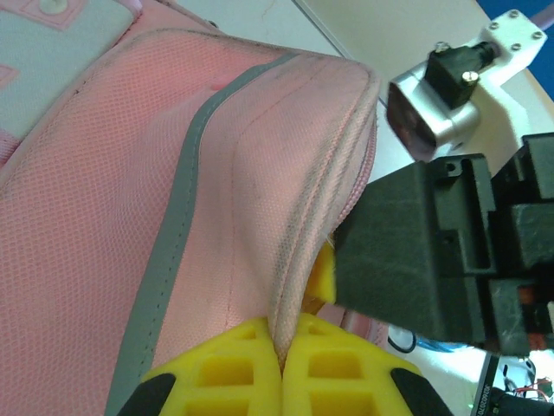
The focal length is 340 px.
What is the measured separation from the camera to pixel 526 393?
40.1 cm

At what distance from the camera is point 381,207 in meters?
0.12

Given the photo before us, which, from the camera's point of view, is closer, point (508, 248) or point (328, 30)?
point (508, 248)

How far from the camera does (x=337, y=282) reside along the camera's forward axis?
0.11 m

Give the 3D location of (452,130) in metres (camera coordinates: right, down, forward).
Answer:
(0.077, -0.033, 0.150)

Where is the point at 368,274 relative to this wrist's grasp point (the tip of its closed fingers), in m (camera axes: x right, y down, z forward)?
(0.028, -0.012, 0.018)

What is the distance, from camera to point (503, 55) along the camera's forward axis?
0.15 meters

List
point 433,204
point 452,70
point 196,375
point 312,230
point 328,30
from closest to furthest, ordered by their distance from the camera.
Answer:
point 196,375, point 312,230, point 433,204, point 452,70, point 328,30

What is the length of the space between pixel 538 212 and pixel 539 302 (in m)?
0.03

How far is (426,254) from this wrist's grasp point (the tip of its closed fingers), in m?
0.05

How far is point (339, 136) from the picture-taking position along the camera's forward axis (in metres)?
0.09

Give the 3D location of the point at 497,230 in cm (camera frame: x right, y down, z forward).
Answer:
(6.8, 0.7, 10.4)

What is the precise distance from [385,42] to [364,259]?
1.580 ft

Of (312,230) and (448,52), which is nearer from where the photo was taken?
(312,230)

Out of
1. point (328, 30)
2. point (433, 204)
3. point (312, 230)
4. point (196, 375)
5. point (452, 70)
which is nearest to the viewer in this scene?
point (196, 375)

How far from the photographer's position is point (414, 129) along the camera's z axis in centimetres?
16.6

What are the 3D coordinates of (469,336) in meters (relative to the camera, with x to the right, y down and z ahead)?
(0.057, 0.039, 0.101)

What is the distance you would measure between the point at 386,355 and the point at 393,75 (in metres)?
0.53

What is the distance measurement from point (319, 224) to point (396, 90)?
0.357 ft

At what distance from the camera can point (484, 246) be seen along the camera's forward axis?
10.7 cm

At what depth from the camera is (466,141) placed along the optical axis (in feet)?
0.51

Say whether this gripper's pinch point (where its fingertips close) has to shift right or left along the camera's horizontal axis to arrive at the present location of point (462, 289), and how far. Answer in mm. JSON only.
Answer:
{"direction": "right", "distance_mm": 55}

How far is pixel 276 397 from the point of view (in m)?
0.06

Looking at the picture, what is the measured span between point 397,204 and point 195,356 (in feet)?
0.26

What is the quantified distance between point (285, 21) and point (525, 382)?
0.54 meters

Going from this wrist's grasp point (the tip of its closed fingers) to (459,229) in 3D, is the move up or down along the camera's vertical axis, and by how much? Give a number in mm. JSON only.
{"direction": "up", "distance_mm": 27}

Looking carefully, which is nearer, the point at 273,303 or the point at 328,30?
the point at 273,303
